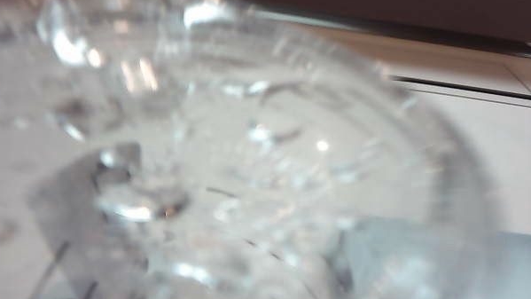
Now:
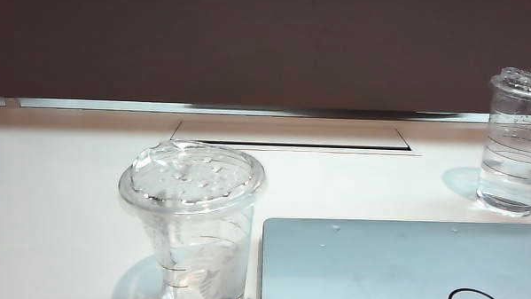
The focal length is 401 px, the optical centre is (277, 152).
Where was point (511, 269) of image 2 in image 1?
out of view
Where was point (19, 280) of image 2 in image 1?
out of view
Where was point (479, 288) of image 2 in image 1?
out of view
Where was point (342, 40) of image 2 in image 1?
out of view
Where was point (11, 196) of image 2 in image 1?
out of view
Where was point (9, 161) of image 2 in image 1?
out of view
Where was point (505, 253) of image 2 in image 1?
out of view
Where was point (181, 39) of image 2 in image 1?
out of view
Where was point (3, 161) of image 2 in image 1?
out of view
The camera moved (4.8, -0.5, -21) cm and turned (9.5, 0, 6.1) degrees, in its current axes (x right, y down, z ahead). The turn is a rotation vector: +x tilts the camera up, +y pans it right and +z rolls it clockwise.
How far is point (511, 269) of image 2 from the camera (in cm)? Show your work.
Same point in image 1: out of view, so can't triangulate
Depth ≈ 34.7 cm
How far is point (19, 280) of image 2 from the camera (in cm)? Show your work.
Same point in image 1: out of view, so can't triangulate
Depth ≈ 34.0 cm
